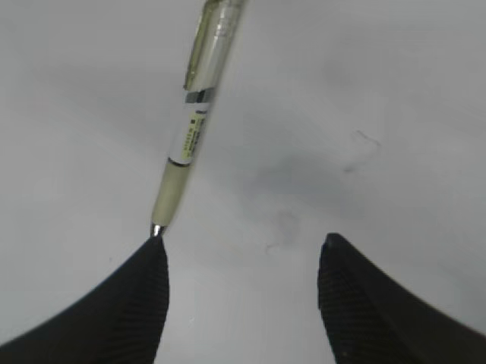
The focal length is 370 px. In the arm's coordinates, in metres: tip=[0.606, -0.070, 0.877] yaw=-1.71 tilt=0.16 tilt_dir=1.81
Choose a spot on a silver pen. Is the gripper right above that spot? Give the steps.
Silver pen: pixel (222, 14)
Where the gripper would land: (261, 146)
Error right in the image ≈ -0.020 m
Error up in the image ≈ 0.062 m
Image right, in the arm's axes = (cos(yaw), sin(yaw)) = (cos(-1.71), sin(-1.71)) = (-0.139, -0.990)
Image up, in the arm's axes = (-sin(yaw), cos(yaw)) = (0.990, -0.139)
Move = error right * image right + error up * image up = -0.020 * (-0.139, -0.990) + 0.062 * (0.990, -0.139) = (0.064, 0.011) m
New position = tip + move = (0.606, -0.070) + (0.064, 0.011) = (0.670, -0.059) m
Distance to move = sqrt(0.064^2 + 0.011^2) = 0.065 m
Lined up (within 0.02 m)? 0.065 >= 0.02, so no
